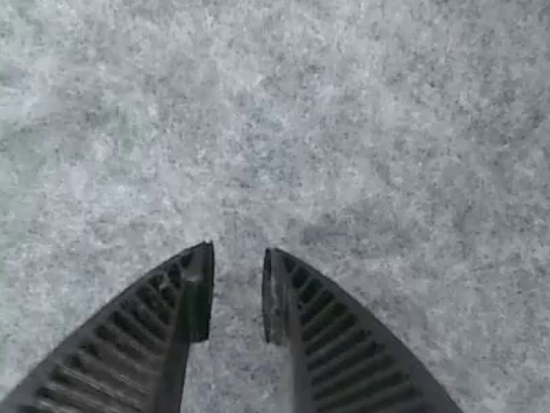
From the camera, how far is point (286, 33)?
0.174 metres

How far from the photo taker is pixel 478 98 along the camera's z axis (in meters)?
0.180

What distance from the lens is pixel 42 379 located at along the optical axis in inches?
3.61

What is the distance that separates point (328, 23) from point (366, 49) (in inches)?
0.53

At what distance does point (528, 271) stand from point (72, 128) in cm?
13.6

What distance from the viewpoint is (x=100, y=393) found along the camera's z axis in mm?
92

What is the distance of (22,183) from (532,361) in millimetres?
152

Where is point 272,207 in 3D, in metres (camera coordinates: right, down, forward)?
(-0.001, 0.000, 0.172)

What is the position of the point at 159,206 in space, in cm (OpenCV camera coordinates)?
(-3.2, 0.0, 17.0)

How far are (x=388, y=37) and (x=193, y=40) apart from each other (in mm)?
57

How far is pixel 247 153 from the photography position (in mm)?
172

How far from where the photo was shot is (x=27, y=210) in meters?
0.167

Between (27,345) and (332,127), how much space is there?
101 millimetres

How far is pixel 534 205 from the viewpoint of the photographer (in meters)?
0.181

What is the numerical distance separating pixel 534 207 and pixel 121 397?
13.6cm

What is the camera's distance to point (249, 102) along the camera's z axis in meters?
0.173

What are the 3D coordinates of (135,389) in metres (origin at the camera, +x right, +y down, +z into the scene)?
(-0.020, 0.027, 0.092)

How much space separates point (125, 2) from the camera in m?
0.170
